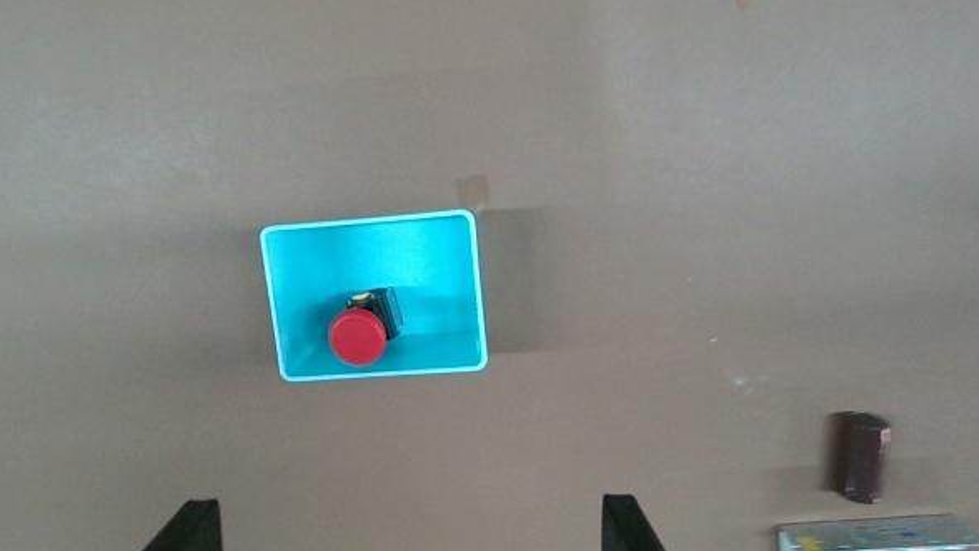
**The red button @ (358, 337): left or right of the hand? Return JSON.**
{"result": "left"}

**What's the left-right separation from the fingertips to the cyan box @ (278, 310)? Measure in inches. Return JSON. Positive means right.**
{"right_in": -4.4}

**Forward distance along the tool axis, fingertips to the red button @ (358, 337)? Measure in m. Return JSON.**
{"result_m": 0.268}

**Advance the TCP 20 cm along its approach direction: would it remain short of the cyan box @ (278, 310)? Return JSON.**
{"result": true}

